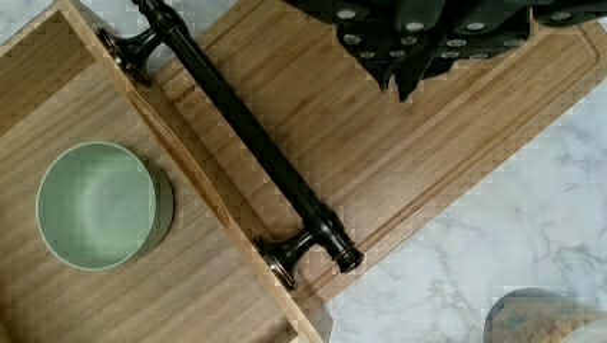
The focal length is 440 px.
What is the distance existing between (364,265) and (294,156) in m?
0.128

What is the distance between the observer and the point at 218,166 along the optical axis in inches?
17.16

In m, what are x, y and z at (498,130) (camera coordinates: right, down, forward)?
(0.184, -0.035, 0.431)

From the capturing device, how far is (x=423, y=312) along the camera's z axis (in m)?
0.434

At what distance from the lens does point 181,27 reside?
0.391 meters

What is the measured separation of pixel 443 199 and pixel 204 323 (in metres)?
0.259

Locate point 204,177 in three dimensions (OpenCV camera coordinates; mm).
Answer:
(-87, 9, 361)

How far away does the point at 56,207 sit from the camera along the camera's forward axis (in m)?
0.403

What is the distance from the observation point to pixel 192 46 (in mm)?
389

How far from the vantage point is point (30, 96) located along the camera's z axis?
0.433 meters

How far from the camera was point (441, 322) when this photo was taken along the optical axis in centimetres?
43.2

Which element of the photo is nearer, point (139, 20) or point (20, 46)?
point (20, 46)

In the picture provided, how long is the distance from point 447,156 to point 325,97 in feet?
0.439

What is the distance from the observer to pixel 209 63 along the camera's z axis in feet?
1.273

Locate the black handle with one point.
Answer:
(244, 127)

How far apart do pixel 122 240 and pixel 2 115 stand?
17.0cm
